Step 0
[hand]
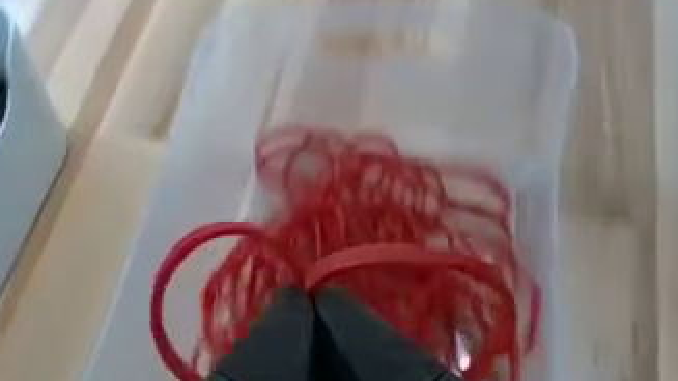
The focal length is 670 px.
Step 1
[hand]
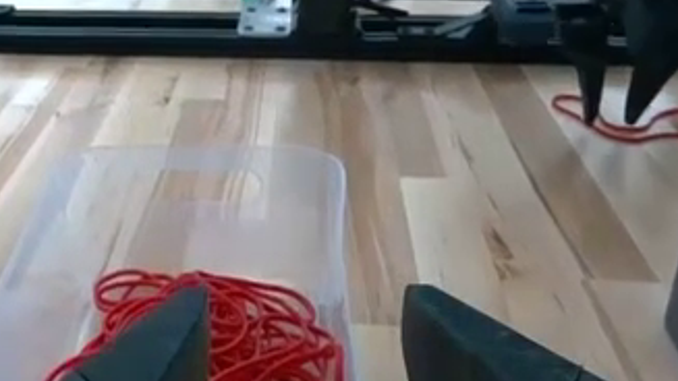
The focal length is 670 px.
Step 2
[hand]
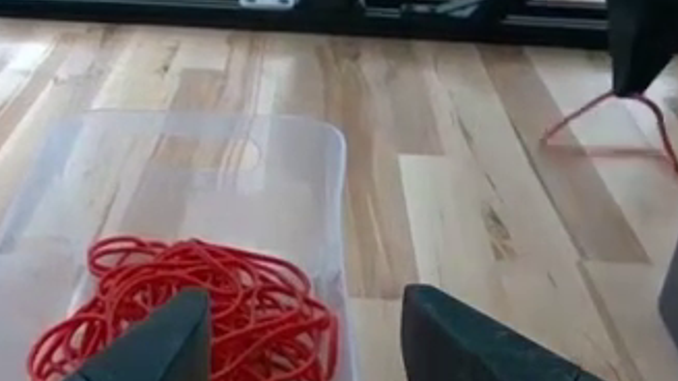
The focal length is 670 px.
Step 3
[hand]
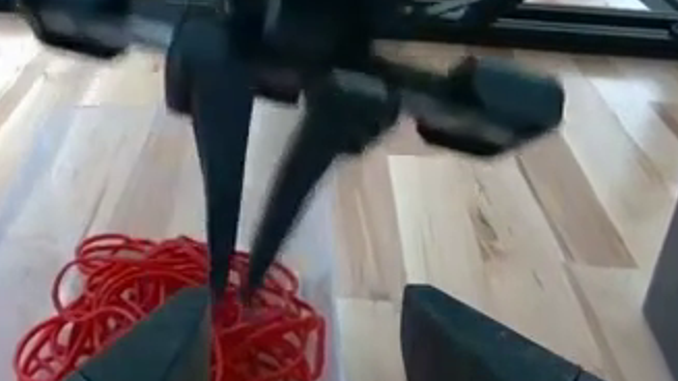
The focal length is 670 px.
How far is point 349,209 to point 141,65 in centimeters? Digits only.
24

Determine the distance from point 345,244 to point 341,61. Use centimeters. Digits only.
17

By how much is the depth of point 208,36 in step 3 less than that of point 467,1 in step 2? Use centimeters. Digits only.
42

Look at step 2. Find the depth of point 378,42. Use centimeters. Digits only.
62

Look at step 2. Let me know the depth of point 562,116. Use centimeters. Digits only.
53

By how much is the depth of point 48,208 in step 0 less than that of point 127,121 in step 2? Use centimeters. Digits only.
15

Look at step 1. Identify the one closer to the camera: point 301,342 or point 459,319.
point 459,319

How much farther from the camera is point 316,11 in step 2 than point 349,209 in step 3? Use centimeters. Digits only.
21

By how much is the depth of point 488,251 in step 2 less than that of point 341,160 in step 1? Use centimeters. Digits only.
10

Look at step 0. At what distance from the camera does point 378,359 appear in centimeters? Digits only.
8

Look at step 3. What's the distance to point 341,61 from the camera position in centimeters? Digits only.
22

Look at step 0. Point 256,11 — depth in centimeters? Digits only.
38

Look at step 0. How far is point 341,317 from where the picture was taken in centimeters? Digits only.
9

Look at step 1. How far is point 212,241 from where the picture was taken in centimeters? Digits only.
40

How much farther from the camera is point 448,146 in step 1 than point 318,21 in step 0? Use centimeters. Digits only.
14

